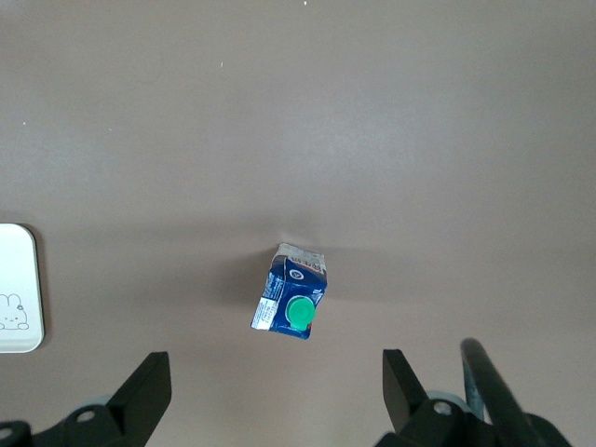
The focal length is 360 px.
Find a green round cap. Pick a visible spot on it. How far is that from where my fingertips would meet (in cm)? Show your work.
Where the fingertips would meet: pixel (276, 356), depth ≈ 16.4 cm
Green round cap: pixel (301, 311), depth ≈ 39.8 cm
Forward = object depth - fingertip depth = 39.8 - 16.4 = 23.4 cm
Right of the fingertips ≈ 1.2 cm
Down from the fingertips ≈ 3.6 cm
Total distance = √(forward² + right² + down²) = √(23.4² + 1.2² + 3.6²) = 23.7 cm
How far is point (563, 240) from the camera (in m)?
0.600
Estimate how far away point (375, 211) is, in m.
0.591
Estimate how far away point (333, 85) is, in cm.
56.3
